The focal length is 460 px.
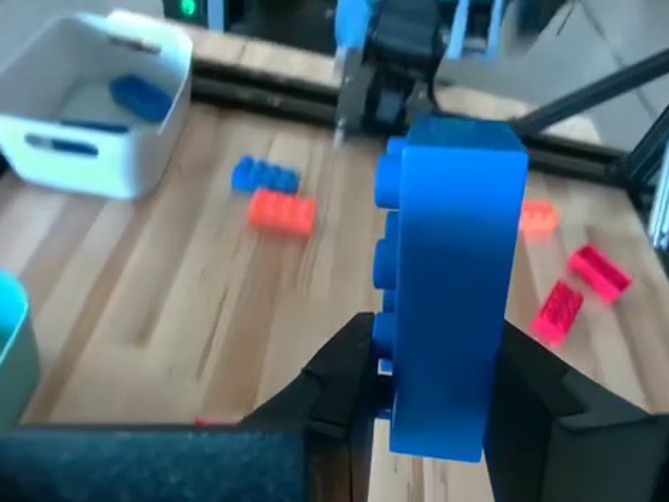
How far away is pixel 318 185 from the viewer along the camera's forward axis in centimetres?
52.1

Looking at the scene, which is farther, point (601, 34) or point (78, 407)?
point (601, 34)

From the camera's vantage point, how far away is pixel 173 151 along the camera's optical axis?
522mm

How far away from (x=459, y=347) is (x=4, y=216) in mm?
471

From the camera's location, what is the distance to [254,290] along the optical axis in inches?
16.47

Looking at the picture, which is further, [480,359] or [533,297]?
[533,297]

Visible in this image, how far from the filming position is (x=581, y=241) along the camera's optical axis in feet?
1.73

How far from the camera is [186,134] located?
0.54 meters

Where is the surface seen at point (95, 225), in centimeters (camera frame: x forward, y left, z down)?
(44.0, 21.5, -2.3)

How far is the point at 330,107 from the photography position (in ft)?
1.99

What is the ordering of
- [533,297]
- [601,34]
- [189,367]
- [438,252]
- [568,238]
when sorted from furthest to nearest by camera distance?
[601,34] > [568,238] > [533,297] > [189,367] > [438,252]

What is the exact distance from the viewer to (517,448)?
68 mm

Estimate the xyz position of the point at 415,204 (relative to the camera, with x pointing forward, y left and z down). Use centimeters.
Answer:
(7.3, -1.3, -0.8)

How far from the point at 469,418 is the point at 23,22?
279.8 centimetres

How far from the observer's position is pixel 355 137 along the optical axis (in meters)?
0.59

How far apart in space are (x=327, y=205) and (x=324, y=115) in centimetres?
15.1

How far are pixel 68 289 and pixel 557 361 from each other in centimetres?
40.7

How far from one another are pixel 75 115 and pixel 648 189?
2.360ft

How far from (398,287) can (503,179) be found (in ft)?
0.08

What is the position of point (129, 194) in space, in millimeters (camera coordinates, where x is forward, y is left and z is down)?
(462, 194, -54)

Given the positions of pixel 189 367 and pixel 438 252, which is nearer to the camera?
pixel 438 252

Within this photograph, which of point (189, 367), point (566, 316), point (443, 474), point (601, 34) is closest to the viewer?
point (443, 474)

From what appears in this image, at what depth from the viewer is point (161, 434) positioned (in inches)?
1.43
